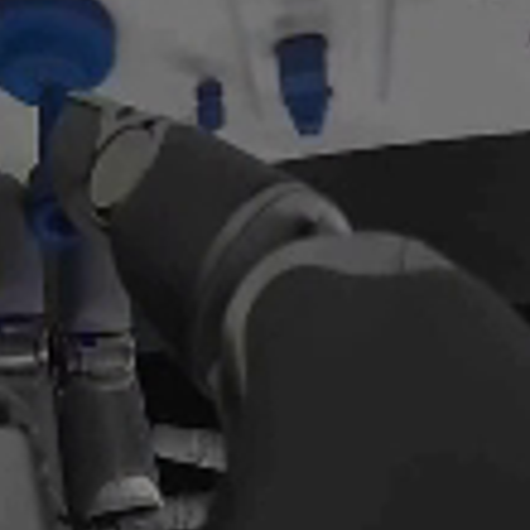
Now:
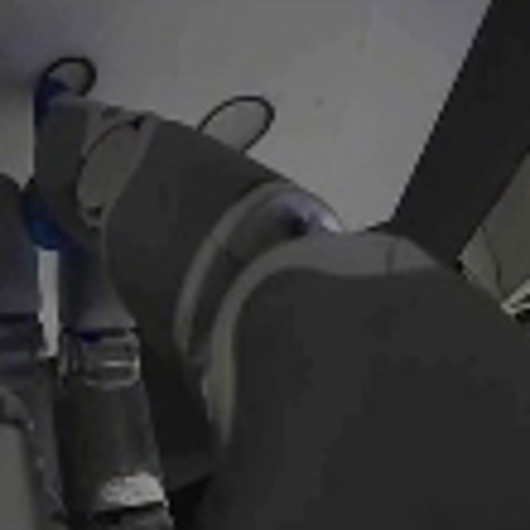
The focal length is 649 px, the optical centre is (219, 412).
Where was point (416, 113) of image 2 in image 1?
out of view
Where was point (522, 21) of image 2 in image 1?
out of view
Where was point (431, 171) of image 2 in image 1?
out of view
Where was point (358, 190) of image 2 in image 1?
out of view
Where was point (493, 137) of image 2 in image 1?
out of view
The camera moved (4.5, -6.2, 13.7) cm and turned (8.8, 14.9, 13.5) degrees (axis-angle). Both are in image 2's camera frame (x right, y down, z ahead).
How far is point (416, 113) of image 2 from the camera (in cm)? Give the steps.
In image 1: out of view, so can't triangulate
Estimated depth ≈ 20.4 cm
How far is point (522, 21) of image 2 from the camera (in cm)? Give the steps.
In image 1: out of view, so can't triangulate
Estimated depth ≈ 18.2 cm
